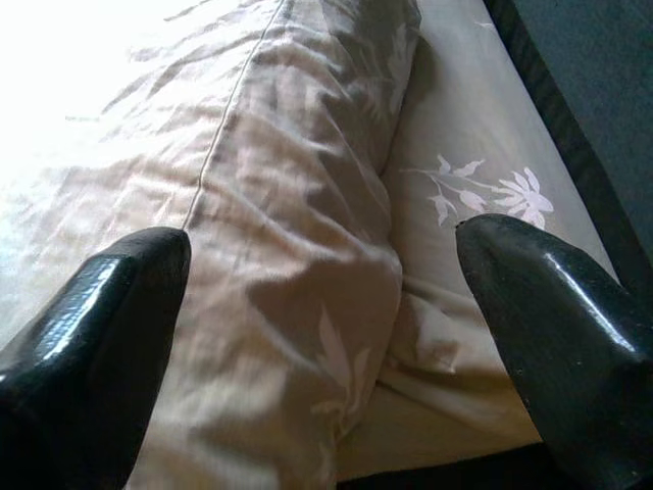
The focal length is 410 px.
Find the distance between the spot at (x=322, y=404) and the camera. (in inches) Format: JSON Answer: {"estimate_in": 7.1}
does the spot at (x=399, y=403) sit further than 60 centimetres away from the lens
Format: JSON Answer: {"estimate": false}
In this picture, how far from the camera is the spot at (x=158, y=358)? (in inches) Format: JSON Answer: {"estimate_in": 3.2}
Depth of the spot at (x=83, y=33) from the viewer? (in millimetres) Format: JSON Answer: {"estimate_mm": 301}
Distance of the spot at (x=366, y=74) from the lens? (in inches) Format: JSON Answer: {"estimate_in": 11.6}
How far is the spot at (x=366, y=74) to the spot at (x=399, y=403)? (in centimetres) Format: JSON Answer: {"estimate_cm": 22.4}
